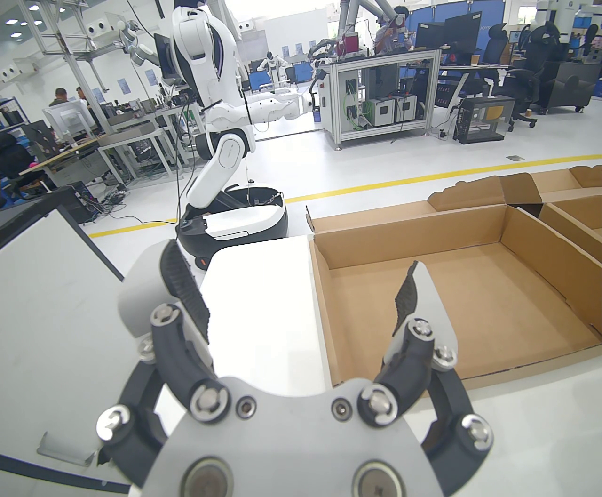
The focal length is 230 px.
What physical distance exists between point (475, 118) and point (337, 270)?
3107 millimetres

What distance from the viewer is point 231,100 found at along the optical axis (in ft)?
3.203

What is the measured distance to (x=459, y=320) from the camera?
0.273 meters

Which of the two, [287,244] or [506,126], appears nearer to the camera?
[287,244]

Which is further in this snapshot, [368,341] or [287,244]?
[287,244]

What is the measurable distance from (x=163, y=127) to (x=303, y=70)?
3123mm

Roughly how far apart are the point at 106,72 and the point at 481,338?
19.544 feet

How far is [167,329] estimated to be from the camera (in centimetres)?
7.5

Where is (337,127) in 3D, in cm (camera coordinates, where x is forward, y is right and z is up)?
(277.6, 55.3, 155.1)

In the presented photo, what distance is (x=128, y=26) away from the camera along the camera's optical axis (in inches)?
94.82

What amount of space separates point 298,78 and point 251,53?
1.005 metres

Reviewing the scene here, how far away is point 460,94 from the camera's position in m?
2.567

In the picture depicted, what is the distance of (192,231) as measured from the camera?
52.14 inches

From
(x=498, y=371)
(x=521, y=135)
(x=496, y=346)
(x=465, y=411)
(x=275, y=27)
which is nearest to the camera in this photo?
(x=465, y=411)

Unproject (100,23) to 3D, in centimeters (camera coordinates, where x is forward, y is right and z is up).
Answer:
(265.9, -262.9, 311.0)

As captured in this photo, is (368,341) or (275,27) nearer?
(368,341)

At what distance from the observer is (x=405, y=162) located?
2.302 m

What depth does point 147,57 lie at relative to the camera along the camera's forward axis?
232.2 cm

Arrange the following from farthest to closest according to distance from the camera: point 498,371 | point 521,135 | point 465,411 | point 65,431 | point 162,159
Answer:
point 162,159 > point 521,135 > point 65,431 > point 498,371 > point 465,411

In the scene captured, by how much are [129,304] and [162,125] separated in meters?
4.051

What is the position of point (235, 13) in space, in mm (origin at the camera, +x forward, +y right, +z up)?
(3893, -1089, 4431)

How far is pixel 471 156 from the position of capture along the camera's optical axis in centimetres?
217.7

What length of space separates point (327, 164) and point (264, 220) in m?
1.570
